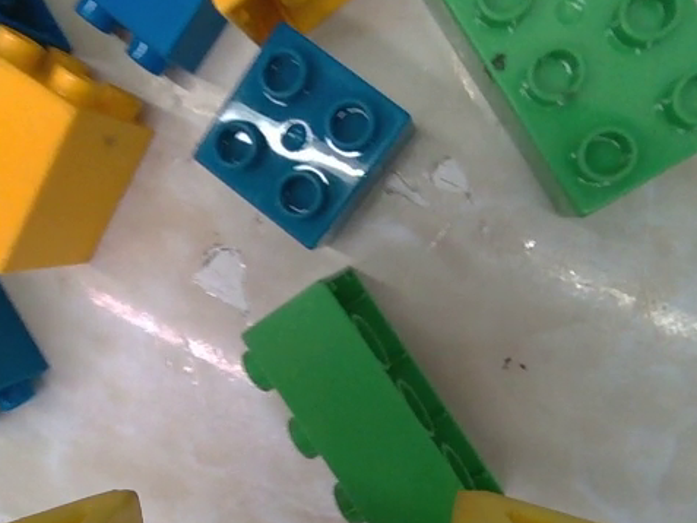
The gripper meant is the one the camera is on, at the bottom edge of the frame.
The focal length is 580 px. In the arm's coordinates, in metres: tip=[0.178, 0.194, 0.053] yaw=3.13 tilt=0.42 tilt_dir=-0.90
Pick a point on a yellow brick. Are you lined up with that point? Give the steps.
Yellow brick: pixel (25, 149)
Where the gripper would land: (317, 483)
Gap right in the picture ~ -0.060 m
Gap up in the picture ~ 0.062 m
Picture right, in the arm's axes = (cos(yaw), sin(yaw)) = (cos(3.13), sin(3.13)) = (-1.000, 0.012)
Picture up, in the arm's axes = (-sin(yaw), cos(yaw)) = (-0.012, -1.000)
Move = gap right * picture right + gap up * picture up = -0.060 * (-1.000, 0.012) + 0.062 * (-0.012, -1.000) = (0.059, -0.063) m
Goal = tip + move = (0.178, 0.194) + (0.059, -0.063) = (0.237, 0.131) m
Length of the move = sqrt(0.059**2 + (-0.063)**2) = 0.086 m
Lined up (within 0.02 m)? 0.086 >= 0.02, so no
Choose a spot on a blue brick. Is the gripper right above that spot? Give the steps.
Blue brick: pixel (304, 136)
Where the gripper would land: (317, 483)
Gap right in the picture ~ -0.006 m
Gap up in the picture ~ 0.064 m
Picture right, in the arm's axes = (cos(yaw), sin(yaw)) = (cos(3.13), sin(3.13)) = (-1.000, 0.012)
Picture up, in the arm's axes = (-sin(yaw), cos(yaw)) = (-0.012, -1.000)
Move = gap right * picture right + gap up * picture up = -0.006 * (-1.000, 0.012) + 0.064 * (-0.012, -1.000) = (0.005, -0.064) m
Goal = tip + move = (0.178, 0.194) + (0.005, -0.064) = (0.183, 0.130) m
Length of the move = sqrt(0.005**2 + (-0.064)**2) = 0.064 m
Lined up (within 0.02 m)? 0.064 >= 0.02, so no
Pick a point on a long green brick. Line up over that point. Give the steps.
Long green brick: pixel (367, 412)
Where the gripper would land: (317, 483)
Gap right in the picture ~ 0.009 m
Gap up in the picture ~ 0.014 m
Picture right, in the arm's axes = (cos(yaw), sin(yaw)) = (cos(3.13), sin(3.13)) = (-1.000, 0.012)
Picture up, in the arm's axes = (-sin(yaw), cos(yaw)) = (-0.012, -1.000)
Move = gap right * picture right + gap up * picture up = 0.009 * (-1.000, 0.012) + 0.014 * (-0.012, -1.000) = (-0.009, -0.014) m
Goal = tip + move = (0.178, 0.194) + (-0.009, -0.014) = (0.169, 0.180) m
Length of the move = sqrt((-0.009)**2 + (-0.014)**2) = 0.017 m
Lined up to begin with (within 0.02 m)? 0.017 < 0.02, so yes
